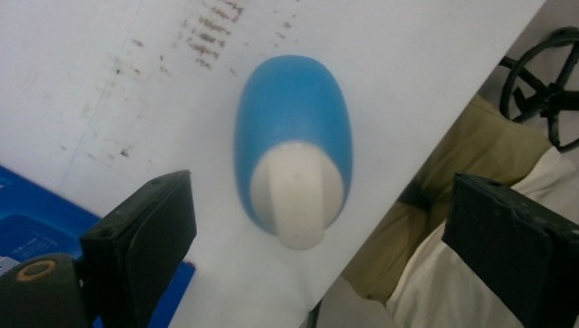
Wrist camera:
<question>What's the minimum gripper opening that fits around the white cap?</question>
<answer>3.1 cm or so.</answer>
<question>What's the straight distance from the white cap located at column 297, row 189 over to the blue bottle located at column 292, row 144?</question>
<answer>About 1.8 cm, straight-line.</answer>
